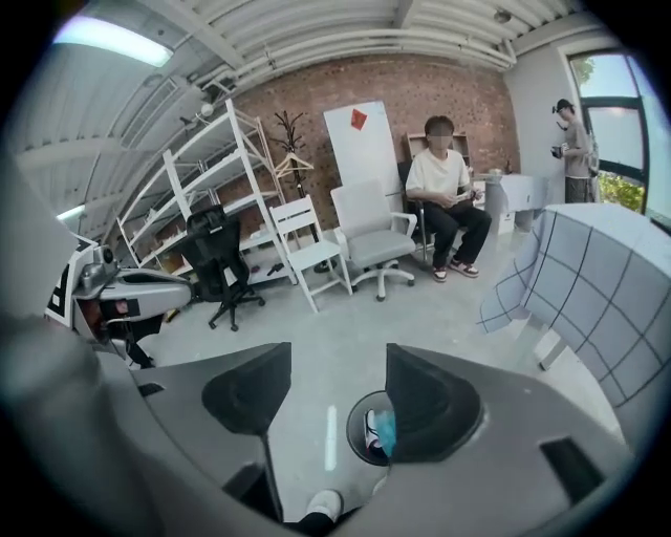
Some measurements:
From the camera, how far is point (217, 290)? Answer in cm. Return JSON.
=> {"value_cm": 115.4}
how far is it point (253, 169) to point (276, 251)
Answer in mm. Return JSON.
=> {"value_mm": 1149}
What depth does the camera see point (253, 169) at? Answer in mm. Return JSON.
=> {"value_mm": 1697}
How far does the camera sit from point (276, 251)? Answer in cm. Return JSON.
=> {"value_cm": 221.2}
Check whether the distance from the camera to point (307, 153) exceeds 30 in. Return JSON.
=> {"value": true}
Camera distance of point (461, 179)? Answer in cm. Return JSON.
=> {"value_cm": 100.4}
